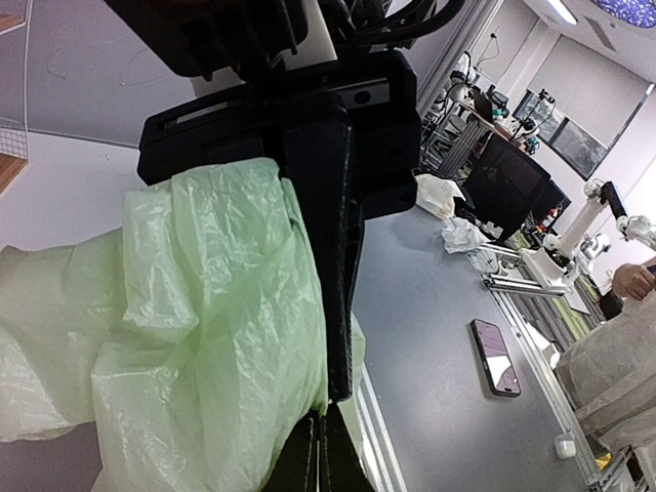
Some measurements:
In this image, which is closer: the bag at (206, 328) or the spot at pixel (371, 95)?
The bag at (206, 328)
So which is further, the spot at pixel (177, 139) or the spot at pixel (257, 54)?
The spot at pixel (177, 139)
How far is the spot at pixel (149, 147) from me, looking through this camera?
106 millimetres
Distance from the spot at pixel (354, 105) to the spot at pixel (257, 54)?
49 millimetres
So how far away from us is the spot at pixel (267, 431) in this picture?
64 millimetres
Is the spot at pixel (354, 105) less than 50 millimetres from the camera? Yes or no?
No
